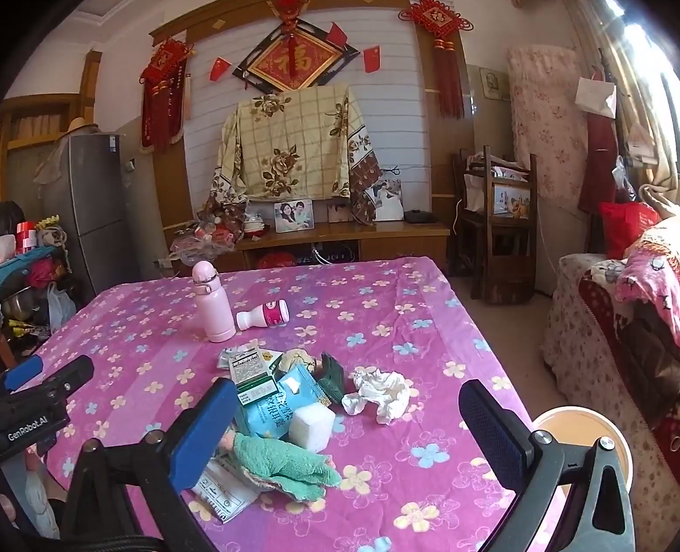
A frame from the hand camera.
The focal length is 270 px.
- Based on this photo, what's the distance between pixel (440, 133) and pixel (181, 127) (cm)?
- 187.5 centimeters
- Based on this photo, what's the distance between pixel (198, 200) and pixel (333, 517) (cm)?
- 208.1 centimeters
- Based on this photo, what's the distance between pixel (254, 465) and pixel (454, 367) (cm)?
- 32.6 centimeters
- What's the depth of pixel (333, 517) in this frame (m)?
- 0.184 meters
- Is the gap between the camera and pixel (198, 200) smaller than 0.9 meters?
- no
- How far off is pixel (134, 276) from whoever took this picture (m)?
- 1.660 meters
